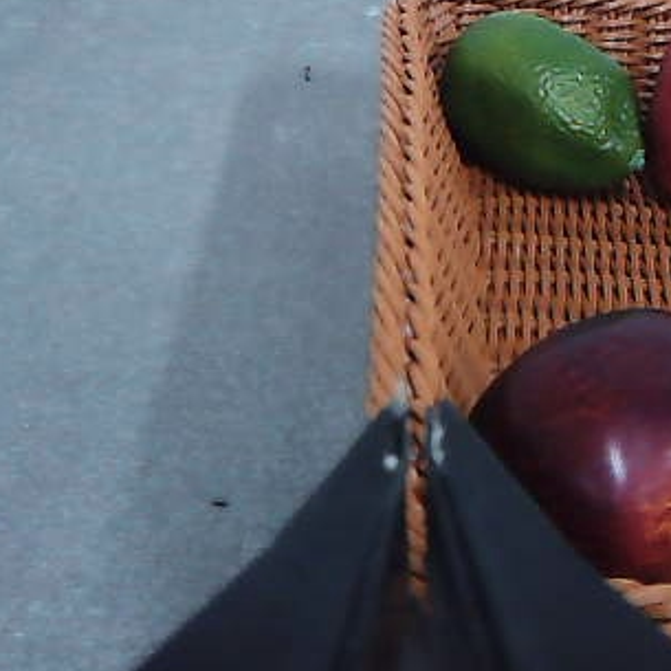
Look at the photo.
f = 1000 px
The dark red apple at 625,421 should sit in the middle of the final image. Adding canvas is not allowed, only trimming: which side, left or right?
Left
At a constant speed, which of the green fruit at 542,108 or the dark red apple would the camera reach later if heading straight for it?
The green fruit
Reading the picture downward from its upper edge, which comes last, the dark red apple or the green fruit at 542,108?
The dark red apple
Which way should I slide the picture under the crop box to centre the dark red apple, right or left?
Left
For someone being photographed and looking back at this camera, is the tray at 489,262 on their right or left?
Left
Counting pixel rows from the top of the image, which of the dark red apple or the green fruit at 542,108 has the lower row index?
The green fruit
